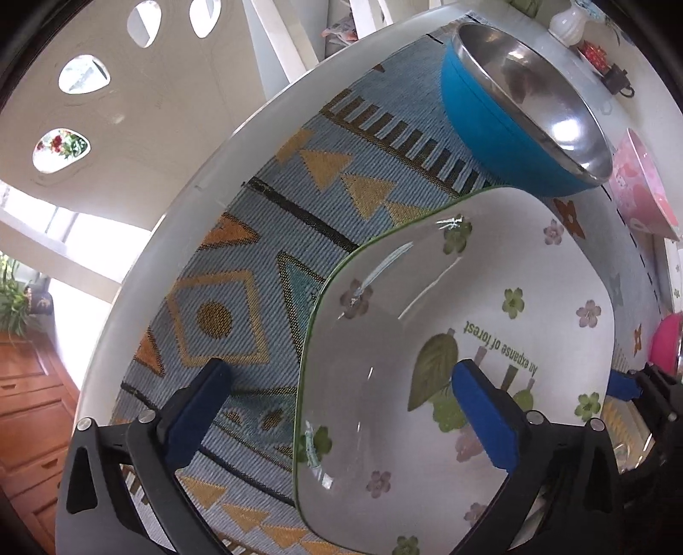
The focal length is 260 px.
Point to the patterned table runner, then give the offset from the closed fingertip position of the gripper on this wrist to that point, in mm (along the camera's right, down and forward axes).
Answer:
(265, 238), offset (-35, -57, -11)

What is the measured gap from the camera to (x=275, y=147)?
12.5 centimetres

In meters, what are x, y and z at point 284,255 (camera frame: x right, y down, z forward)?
(-0.025, -0.014, 0.120)

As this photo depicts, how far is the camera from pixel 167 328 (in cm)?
11.0

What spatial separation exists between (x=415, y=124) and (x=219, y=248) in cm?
13.4

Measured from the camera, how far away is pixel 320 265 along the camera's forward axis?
0.121 meters

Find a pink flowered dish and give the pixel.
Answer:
(640, 188)

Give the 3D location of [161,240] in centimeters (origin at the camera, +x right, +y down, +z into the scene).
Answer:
(-9.2, -2.3, 11.3)

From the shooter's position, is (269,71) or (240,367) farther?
(269,71)

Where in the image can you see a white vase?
(567,21)

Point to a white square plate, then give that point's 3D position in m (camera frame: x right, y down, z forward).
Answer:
(490,299), at (0.081, 0.007, 0.124)

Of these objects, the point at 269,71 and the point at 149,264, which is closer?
the point at 149,264

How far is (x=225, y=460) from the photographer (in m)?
0.105

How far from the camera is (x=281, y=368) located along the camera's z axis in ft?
0.374

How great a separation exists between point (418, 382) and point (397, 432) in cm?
2.8

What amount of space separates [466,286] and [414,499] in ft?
0.393

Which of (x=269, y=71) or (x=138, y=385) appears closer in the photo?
(x=138, y=385)

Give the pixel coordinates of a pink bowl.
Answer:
(668, 341)

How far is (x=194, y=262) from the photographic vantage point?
4.54 inches

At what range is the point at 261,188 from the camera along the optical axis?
122 mm

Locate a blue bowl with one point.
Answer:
[490,127]

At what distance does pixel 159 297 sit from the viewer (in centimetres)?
11.1

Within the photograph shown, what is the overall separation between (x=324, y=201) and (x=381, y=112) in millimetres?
73
